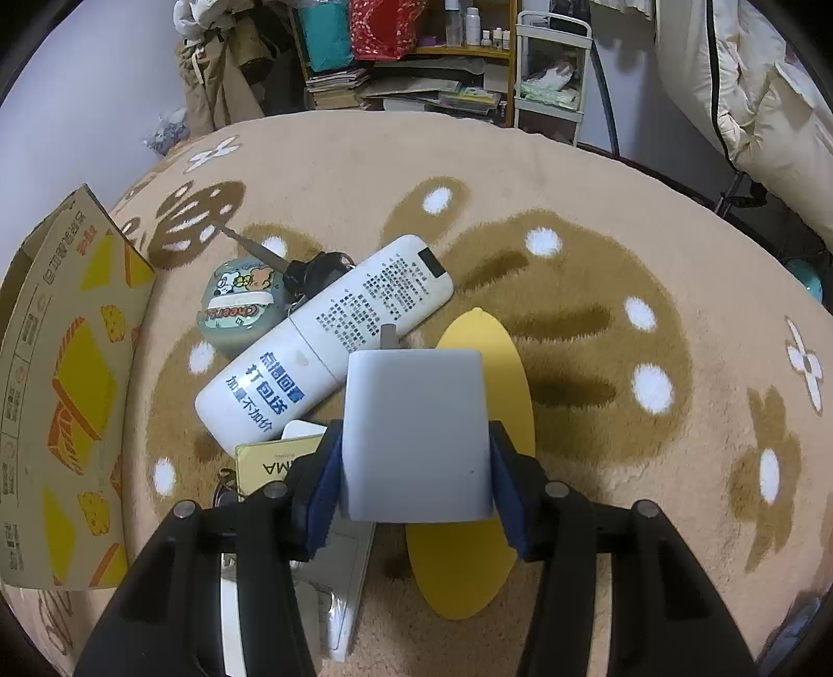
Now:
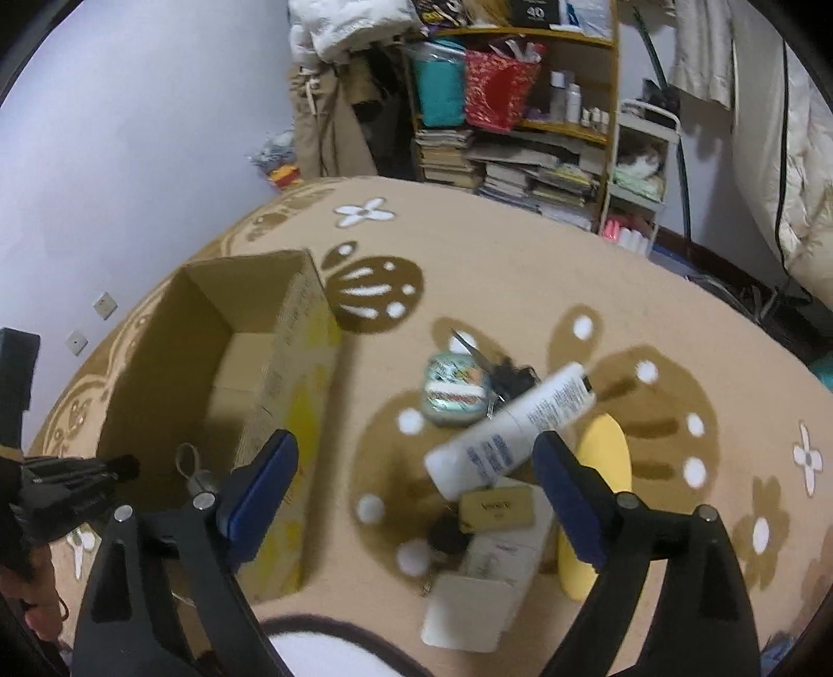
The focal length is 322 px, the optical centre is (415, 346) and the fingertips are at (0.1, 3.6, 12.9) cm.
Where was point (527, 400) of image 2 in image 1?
[321, 297]
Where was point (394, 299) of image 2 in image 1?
[209, 222]
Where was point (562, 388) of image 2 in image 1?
[382, 271]
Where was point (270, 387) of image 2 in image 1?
[24, 331]
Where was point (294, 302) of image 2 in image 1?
[58, 238]
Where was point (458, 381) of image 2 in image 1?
[237, 291]
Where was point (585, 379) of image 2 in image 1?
[429, 258]
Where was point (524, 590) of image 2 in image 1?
[355, 604]
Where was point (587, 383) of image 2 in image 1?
[434, 263]
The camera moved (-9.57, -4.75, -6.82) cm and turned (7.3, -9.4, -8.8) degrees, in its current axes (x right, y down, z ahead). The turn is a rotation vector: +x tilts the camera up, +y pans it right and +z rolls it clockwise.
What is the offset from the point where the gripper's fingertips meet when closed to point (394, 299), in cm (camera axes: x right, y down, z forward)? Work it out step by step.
Same point in image 1: (209, 222)
Lens distortion: too large to triangulate
Depth by eye ≈ 31.5 cm
Right of the camera = (x - centre x) · depth / focal length = (394 - 415) · 31.5 / 322 = -2.1 cm
Down from the camera = (y - centre y) · depth / focal length = (299 - 346) · 31.5 / 322 = -4.6 cm
Offset = (right, down, depth) - fingertips = (-2.1, -4.6, 31.5) - (0.1, 3.6, 12.9) = (-2.2, -8.2, 18.6) cm
Would closing now pinch that exact spot? no
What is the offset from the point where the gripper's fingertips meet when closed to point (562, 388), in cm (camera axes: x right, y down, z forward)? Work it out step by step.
Same point in image 1: (382, 271)
Lens distortion: too large to triangulate
Depth by eye ≈ 21.7 cm
Right of the camera ≈ 10.8 cm
Down from the camera ≈ 3.1 cm
Offset = (right, down, depth) - fingertips = (10.8, 3.1, 21.7) - (0.1, 3.6, 12.9) = (10.7, -0.5, 8.8) cm
Would closing now pinch that exact spot? no
